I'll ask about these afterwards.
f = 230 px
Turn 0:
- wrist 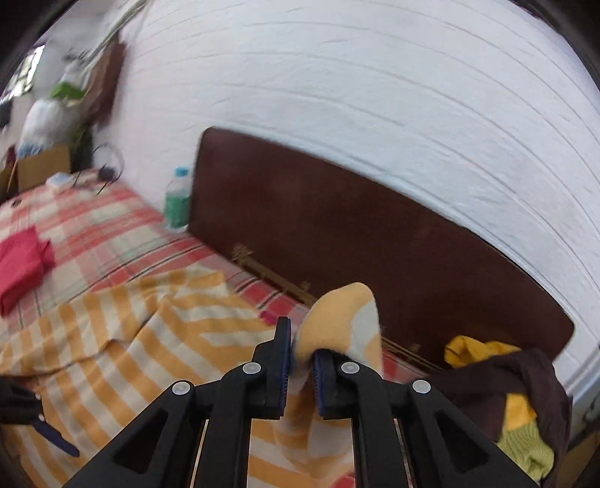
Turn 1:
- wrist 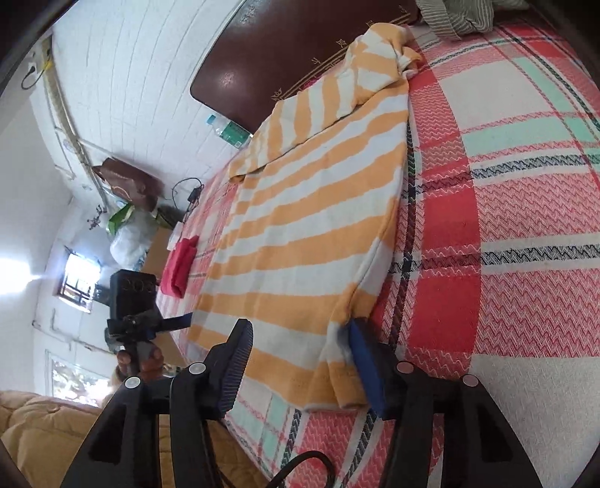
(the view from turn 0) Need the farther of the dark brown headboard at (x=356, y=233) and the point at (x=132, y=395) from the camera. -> the dark brown headboard at (x=356, y=233)
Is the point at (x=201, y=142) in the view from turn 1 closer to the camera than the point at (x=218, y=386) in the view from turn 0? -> no
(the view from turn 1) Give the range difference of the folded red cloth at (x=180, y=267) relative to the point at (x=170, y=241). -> -515 millimetres
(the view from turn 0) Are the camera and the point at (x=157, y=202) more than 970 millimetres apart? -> no
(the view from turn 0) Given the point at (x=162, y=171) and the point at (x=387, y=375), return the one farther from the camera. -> the point at (x=162, y=171)
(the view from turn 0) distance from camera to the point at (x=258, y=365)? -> 80 millimetres
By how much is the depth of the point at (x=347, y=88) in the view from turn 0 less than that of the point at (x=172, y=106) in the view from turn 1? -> 260 millimetres
